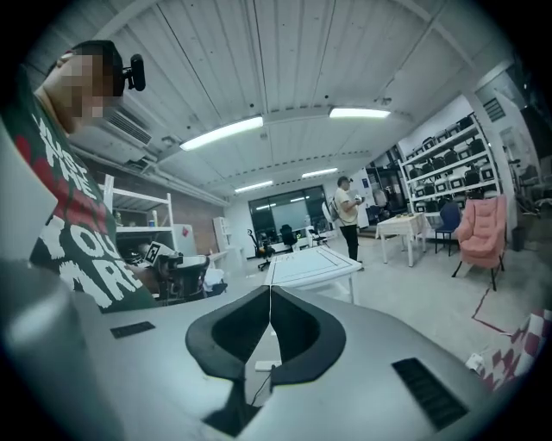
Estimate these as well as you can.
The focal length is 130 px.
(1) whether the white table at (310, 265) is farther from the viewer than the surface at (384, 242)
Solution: No.
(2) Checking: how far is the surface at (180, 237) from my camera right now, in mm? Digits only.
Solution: 1986
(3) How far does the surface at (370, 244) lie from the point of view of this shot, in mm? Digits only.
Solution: 3425
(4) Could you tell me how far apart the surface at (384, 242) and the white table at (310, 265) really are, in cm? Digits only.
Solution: 204.1
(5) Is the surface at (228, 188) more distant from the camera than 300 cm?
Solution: Yes.
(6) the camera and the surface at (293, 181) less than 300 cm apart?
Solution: No.
